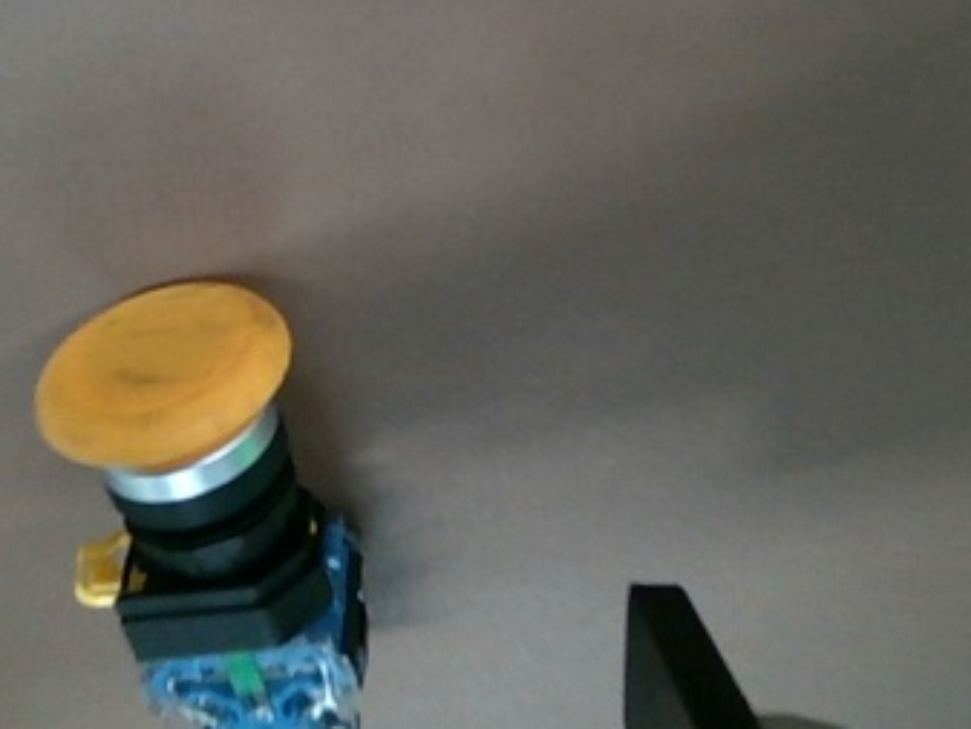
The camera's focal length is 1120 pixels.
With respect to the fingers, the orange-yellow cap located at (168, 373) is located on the left.
